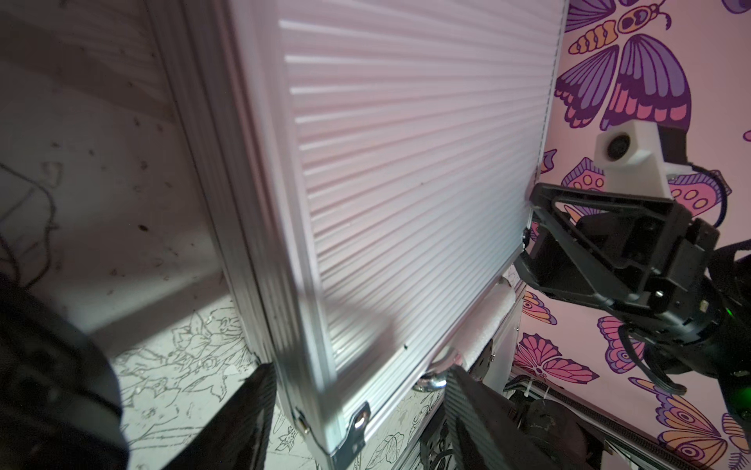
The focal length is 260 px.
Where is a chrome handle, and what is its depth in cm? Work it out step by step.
Position in the image: (431, 382)
Edges: (423, 391), (458, 351)
Size in pixels = sqrt((458 - 423)^2 + (391 - 351)^2) = 53 px
Actual size ≈ 2.6 cm
Distance = focal length * actual size / size in pixels = 260 * 2.6 / 53 = 12.8 cm
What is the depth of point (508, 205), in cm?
15.9
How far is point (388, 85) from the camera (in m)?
0.064
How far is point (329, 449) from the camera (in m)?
0.088
